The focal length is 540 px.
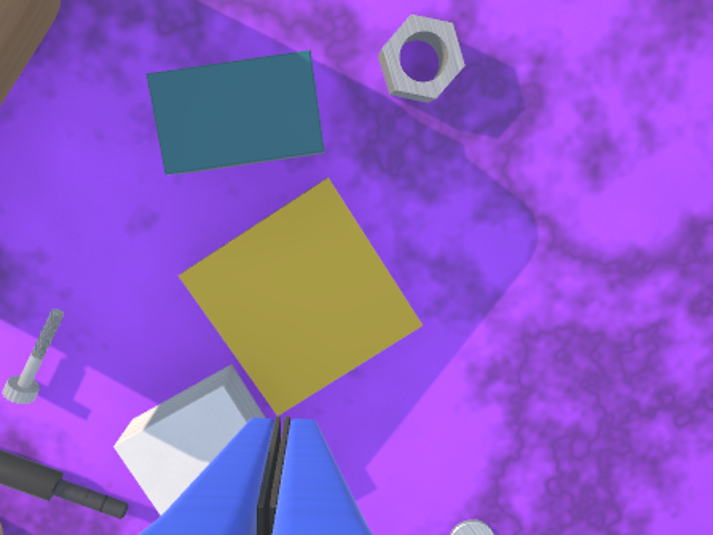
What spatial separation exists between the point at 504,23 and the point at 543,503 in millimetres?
196

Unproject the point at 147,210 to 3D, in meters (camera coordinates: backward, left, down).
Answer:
(-0.201, 0.080, -0.022)

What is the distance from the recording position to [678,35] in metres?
0.206

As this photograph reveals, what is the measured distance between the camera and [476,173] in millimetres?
209

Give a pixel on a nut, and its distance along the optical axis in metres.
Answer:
[442,47], 0.190 metres

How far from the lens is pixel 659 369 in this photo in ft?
0.758

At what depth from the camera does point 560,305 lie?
0.222 m

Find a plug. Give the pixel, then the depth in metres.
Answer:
(29, 478), 0.206 metres

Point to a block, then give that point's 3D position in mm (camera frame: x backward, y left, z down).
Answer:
(185, 435), at (-196, 63, 61)

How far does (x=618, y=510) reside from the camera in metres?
0.242

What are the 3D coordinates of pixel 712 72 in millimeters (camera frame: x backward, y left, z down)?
(-210, -134, -74)

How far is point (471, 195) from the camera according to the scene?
21.1 centimetres

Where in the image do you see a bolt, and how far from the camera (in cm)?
(26, 380), 20.1 cm

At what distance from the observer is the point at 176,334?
0.692 feet

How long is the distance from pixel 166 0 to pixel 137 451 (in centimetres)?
16.5

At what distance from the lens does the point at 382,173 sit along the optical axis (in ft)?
0.676

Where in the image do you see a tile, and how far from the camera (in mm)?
(302, 297), 204 mm
